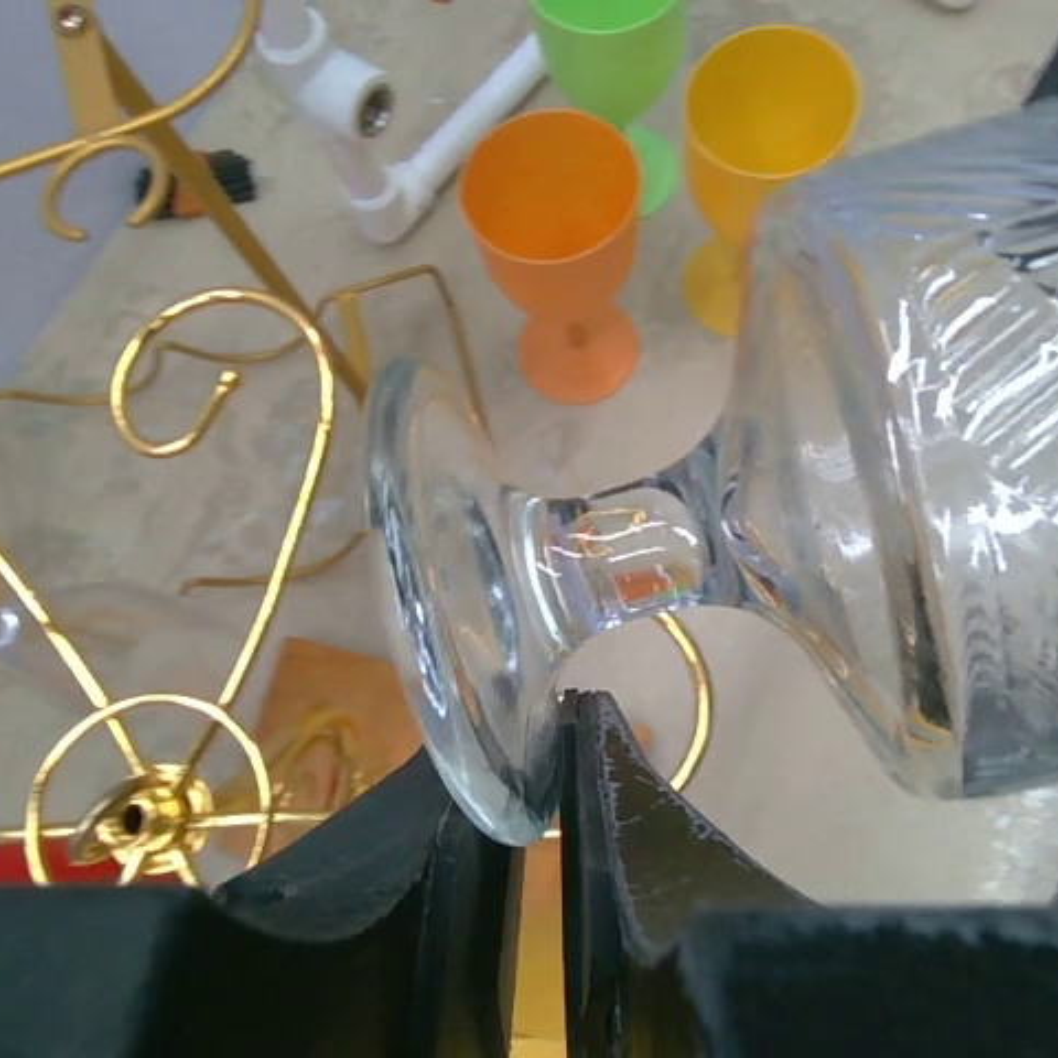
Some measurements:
[request] Could you tell me whether the orange cup at pixel (x=549, y=170) would fit into a gap 40 millimetres wide?
[reply] no
[request] Give the depth of the orange cup at pixel (x=549, y=170) relative to the camera. (in mm) Leave out the unit.
[reply] 464
[request] Can you estimate how far the green cup at pixel (x=616, y=45) is from the orange cup at pixel (x=549, y=170), in mm? Leave out the unit.
[reply] 71
